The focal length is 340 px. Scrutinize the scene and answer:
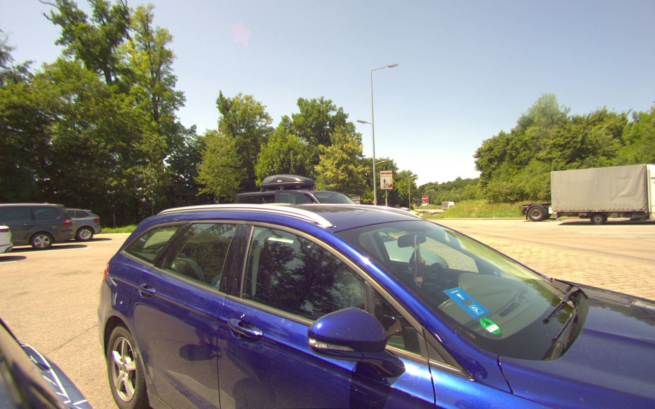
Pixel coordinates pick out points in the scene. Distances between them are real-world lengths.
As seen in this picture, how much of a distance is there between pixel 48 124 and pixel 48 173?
463 centimetres

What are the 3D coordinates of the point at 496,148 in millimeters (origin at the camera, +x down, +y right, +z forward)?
(-7174, 23512, 46071)

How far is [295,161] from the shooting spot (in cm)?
3631

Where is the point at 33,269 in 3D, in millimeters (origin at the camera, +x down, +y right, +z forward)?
(1598, -7150, 8434)

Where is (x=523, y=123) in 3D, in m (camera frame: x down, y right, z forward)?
(-11.05, 28.58, 48.48)

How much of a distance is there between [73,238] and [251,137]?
39.9m

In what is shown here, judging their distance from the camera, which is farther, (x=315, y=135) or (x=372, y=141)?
(x=315, y=135)

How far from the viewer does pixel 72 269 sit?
846 centimetres

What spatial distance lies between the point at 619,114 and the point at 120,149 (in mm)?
56017

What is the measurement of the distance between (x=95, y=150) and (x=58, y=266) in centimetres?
2019

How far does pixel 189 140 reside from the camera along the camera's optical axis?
1685 inches

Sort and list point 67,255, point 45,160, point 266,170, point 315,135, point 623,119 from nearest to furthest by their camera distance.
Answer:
point 67,255
point 45,160
point 266,170
point 623,119
point 315,135

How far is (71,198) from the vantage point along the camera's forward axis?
26.4m

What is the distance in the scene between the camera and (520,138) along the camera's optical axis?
4838 cm

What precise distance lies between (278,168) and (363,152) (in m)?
12.5

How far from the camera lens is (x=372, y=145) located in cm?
2722

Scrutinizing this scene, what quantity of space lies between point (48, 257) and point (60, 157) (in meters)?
17.1

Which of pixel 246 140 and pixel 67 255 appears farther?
pixel 246 140

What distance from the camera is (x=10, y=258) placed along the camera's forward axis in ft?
35.0

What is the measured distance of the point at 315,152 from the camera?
6777 cm

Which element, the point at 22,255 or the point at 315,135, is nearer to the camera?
the point at 22,255

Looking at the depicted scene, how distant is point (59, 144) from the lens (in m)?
26.8

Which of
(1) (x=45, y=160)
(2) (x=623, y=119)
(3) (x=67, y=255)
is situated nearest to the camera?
(3) (x=67, y=255)
